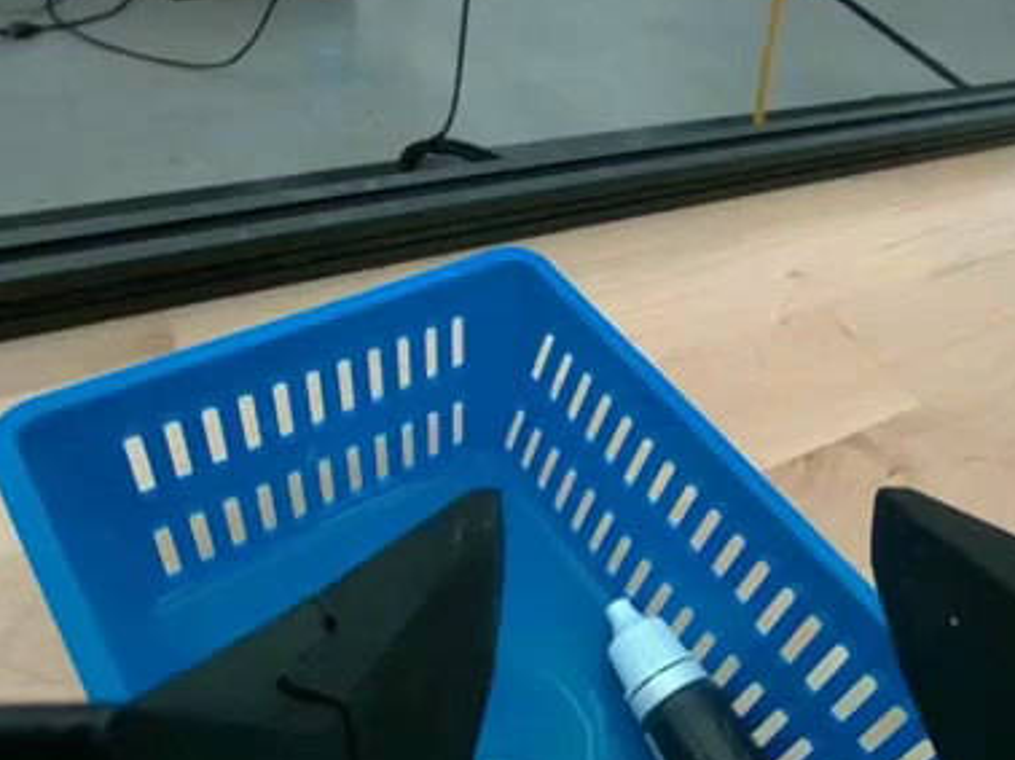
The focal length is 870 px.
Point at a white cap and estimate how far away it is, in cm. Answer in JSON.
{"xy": [656, 667], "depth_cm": 18.0}
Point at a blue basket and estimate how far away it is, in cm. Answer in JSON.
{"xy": [213, 476], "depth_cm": 17.6}
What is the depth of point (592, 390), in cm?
19.4
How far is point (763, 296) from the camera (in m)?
0.303
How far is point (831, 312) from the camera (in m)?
0.305
